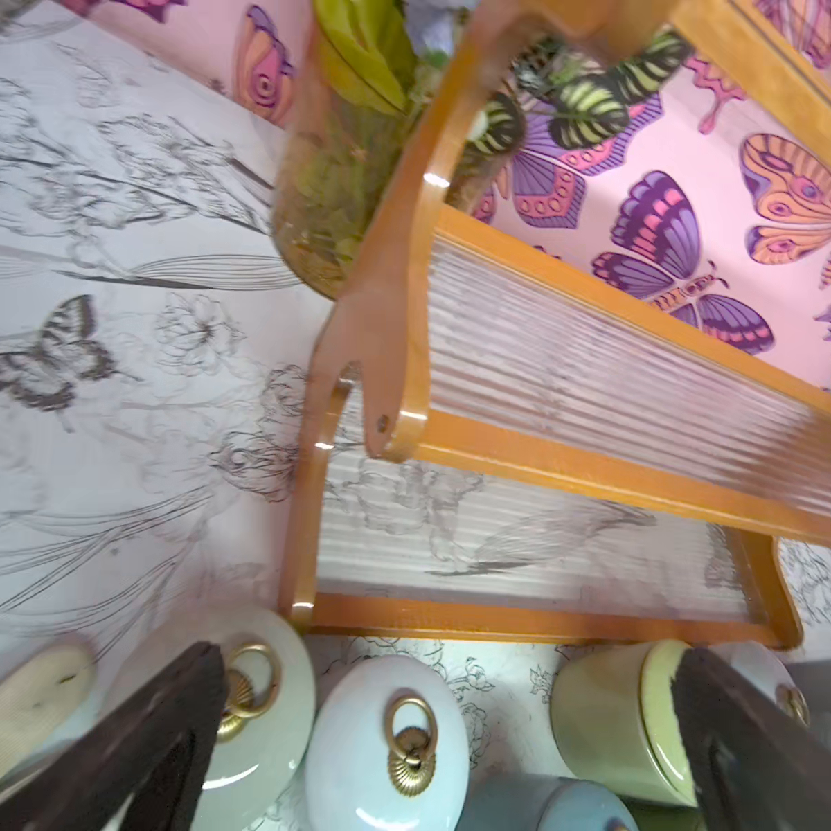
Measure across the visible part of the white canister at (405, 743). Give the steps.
Actual size ≈ 7.0 cm
Edge pixels: (309, 743), (467, 743)
Size in the image = 467 − 309 = 158 px
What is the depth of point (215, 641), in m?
0.178
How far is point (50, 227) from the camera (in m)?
0.305
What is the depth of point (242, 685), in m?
0.173
